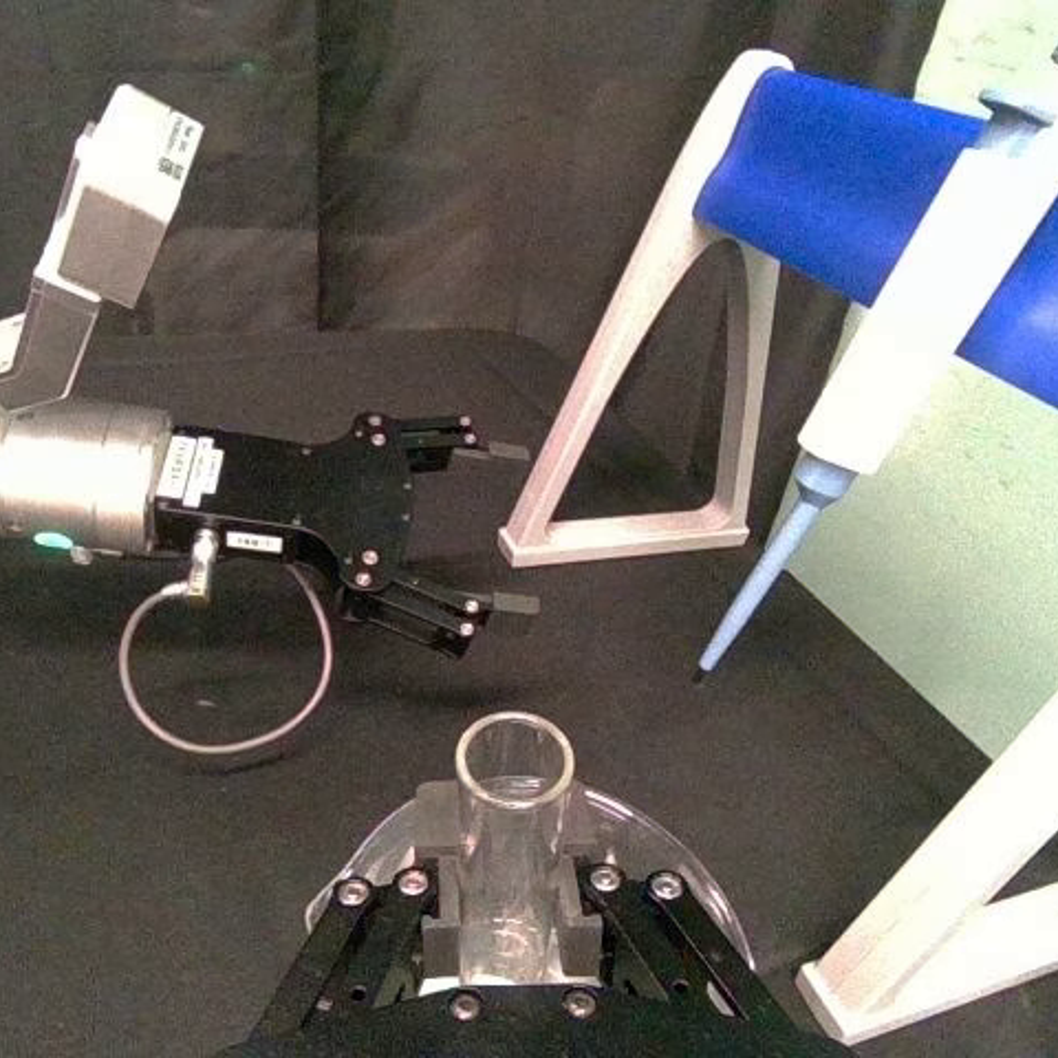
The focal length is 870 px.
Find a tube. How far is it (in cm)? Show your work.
Pixel: (512, 754)
Edges: (461, 848), (558, 848)
Apparent size = 558 - 461 = 97 px
Actual size ~ 1.6 cm
Depth = focal length * actual size / apparent size = 870 * 1.6 / 97 = 14.4 cm
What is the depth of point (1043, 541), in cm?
67.2
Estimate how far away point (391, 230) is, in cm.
73.8
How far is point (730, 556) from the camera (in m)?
0.550
